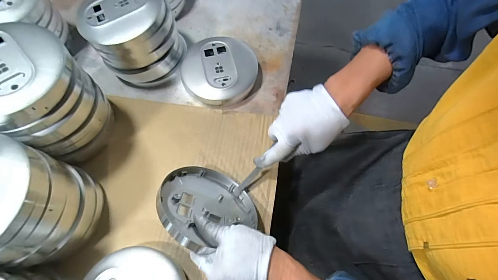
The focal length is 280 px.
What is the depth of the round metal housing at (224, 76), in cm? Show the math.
Edge pixels: (180, 71), (258, 71)
Real size ≈ 14.1 cm
Size in the image = 258 − 180 = 78 px
Depth = focal length × real size ÷ size in the image = 280 × 14.1 ÷ 78 = 50.6 cm
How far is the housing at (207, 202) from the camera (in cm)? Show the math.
Edge pixels: (156, 211), (257, 211)
Real size ≈ 13.7 cm
Size in the image = 257 − 156 = 101 px
Depth = focal length × real size ÷ size in the image = 280 × 13.7 ÷ 101 = 38.0 cm
